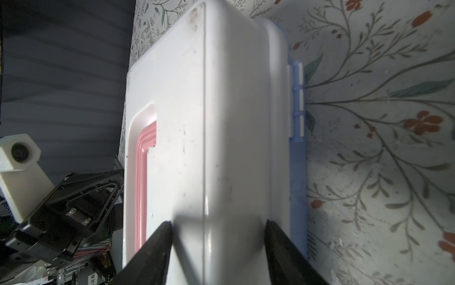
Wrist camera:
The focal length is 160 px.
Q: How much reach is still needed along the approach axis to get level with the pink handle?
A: 54 mm
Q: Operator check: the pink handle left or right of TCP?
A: left
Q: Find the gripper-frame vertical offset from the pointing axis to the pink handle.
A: up by 31 mm
